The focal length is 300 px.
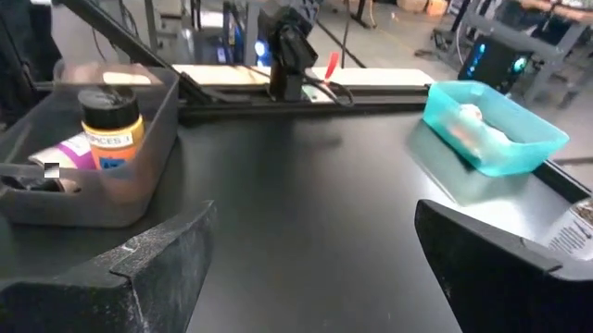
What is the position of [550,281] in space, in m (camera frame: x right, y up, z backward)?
(0.052, -0.024, -0.061)

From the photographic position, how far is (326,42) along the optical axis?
10.725 ft

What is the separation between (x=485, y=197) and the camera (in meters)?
0.405

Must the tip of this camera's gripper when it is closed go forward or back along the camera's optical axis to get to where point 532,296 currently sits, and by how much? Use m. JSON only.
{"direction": "back", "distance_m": 0.044}

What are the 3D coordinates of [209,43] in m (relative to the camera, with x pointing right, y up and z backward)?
(-0.638, 0.897, -2.255)

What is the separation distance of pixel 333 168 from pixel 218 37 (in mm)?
2191

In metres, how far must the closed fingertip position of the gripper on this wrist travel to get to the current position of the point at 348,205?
0.253

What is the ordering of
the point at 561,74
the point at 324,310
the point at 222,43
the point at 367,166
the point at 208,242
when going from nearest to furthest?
1. the point at 208,242
2. the point at 324,310
3. the point at 367,166
4. the point at 222,43
5. the point at 561,74

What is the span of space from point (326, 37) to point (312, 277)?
3.466 metres

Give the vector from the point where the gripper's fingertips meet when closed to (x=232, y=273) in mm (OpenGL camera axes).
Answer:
(-67, -79, -159)

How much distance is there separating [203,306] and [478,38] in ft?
11.347

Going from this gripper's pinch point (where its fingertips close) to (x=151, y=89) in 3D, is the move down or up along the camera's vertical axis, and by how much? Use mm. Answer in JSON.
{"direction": "up", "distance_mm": 113}

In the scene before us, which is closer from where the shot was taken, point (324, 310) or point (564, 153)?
point (324, 310)

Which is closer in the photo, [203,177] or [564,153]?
[203,177]

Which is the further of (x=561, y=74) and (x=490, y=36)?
(x=561, y=74)

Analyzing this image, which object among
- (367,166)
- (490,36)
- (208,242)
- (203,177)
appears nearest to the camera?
(208,242)

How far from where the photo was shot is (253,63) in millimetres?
1553

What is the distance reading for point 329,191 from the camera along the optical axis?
36.8cm

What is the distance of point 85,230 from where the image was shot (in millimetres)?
278

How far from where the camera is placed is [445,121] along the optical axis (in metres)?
0.497

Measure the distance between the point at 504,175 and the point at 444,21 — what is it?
5.134m

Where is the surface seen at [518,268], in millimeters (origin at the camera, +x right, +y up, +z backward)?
(51, -24, -68)

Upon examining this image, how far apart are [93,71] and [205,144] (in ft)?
0.515

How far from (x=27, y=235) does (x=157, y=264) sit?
293 millimetres

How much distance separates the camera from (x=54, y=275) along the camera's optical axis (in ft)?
0.799

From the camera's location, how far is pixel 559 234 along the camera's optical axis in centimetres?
30.2

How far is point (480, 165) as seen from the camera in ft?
1.468
